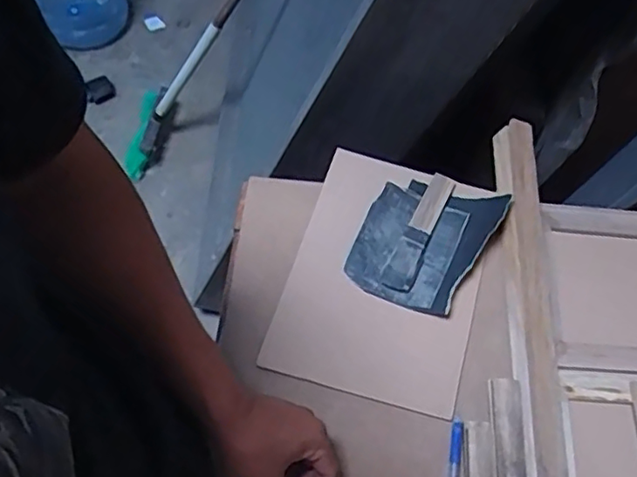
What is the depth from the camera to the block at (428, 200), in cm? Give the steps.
Edges: (445, 176), (418, 230)
Actual size parallel to the image plane ≈ 7.3 cm
Size in pixels = sqrt((445 - 418)^2 + (230 - 176)^2) = 60 px
Focal length ≈ 630 px
Depth = focal length * actual size / size in pixels = 630 * 7.3 / 60 = 76.7 cm
